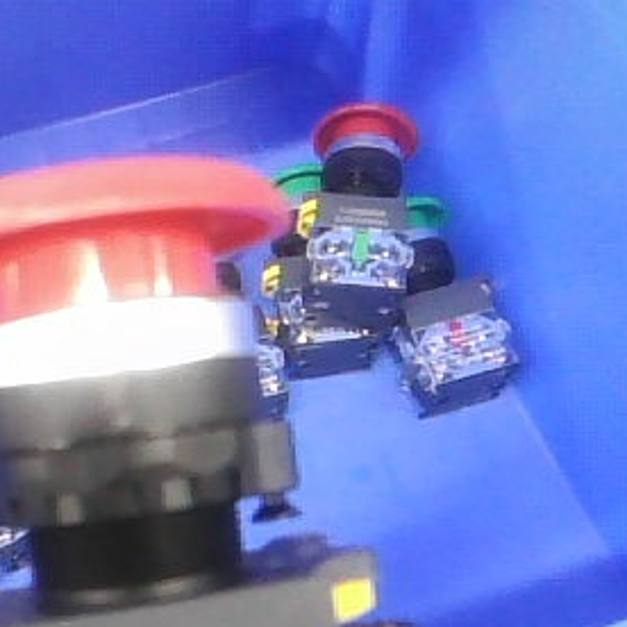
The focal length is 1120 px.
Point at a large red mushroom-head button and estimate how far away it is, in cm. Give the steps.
Position in the image: (53, 239)
Edges: (79, 164), (98, 304)
Size in pixels = sqrt((98 - 79)**2 + (304 - 164)**2) = 141 px
Physical size ~ 1.3 cm
Depth = focal length * physical size / size in pixels = 1120 * 1.3 / 141 = 10.3 cm
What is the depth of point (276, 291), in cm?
42.3
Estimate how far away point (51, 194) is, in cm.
10.3
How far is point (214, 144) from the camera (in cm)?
48.1
